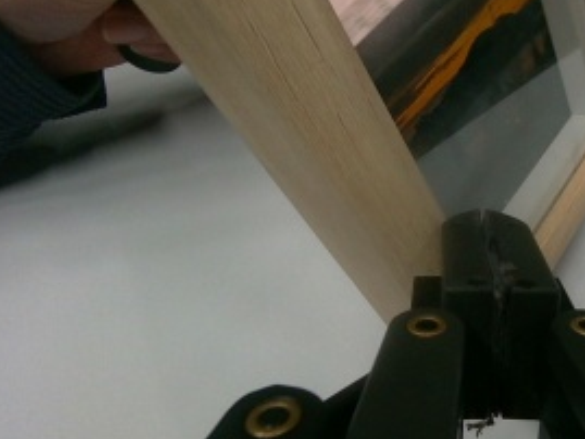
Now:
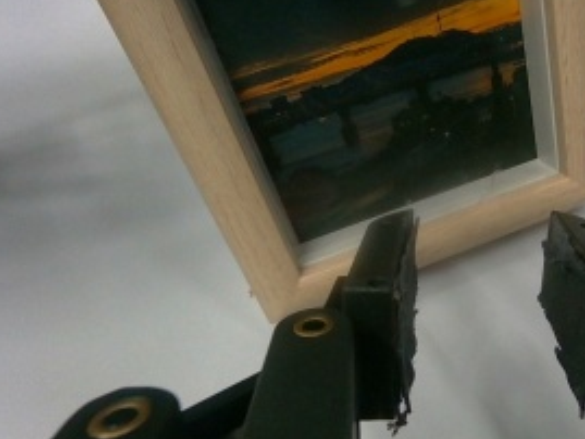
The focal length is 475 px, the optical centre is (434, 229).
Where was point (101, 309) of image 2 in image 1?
[165, 295]
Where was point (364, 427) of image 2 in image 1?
hidden
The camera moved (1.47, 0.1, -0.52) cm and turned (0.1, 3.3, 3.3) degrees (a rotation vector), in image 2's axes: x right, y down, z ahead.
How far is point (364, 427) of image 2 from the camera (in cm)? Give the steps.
Same point in image 1: hidden, so can't triangulate
Estimated depth: about 13.6 cm
